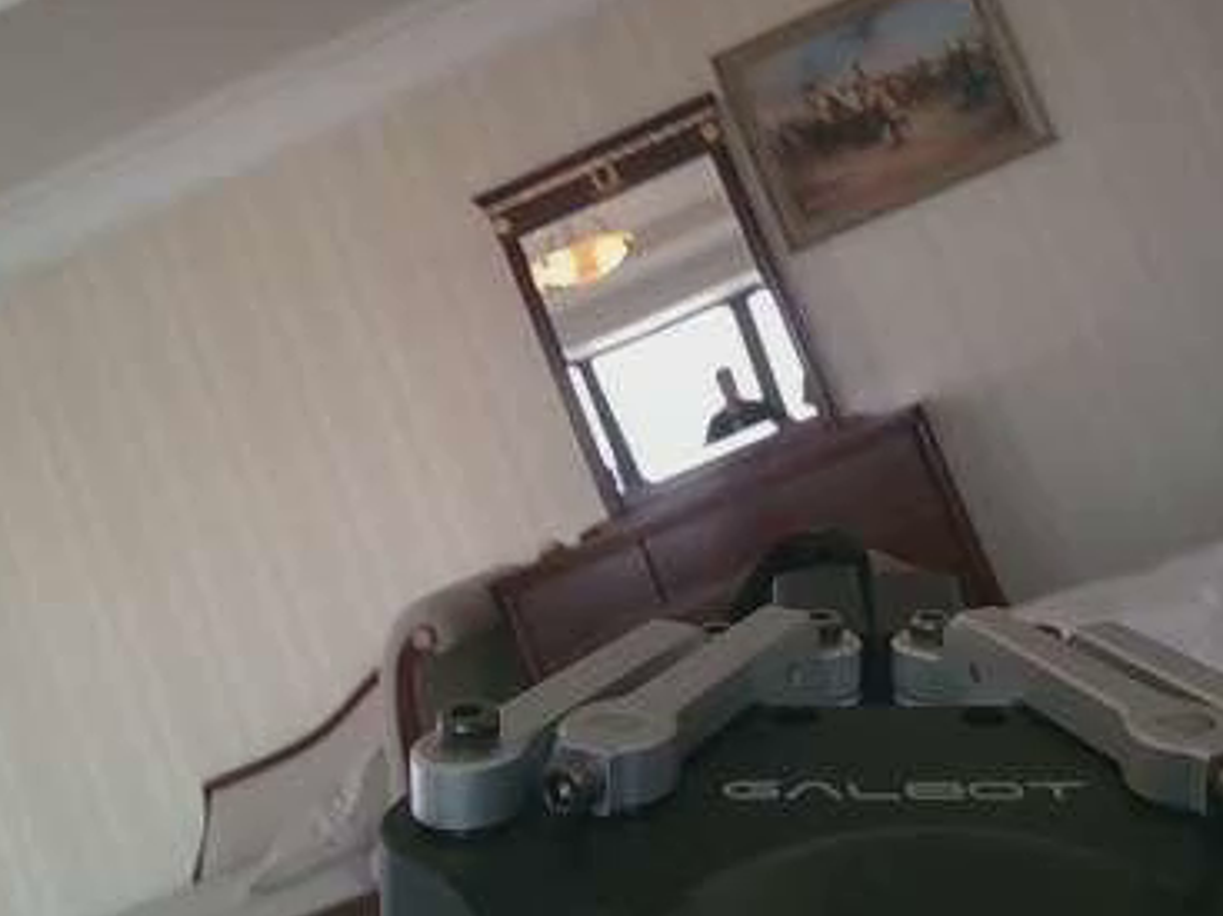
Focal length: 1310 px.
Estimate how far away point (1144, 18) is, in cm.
354.3
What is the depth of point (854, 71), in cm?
361.9
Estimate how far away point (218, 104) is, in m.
3.765
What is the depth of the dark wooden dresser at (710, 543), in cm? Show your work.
True span: about 112.6 cm
Endpoints: (502, 577), (962, 503)
Apparent span = sqrt((962 - 502)^2 + (577 - 503)^2) = 466 px
Depth = focal length * true span / apparent span = 1310 * 112.6 / 466 = 316.5 cm
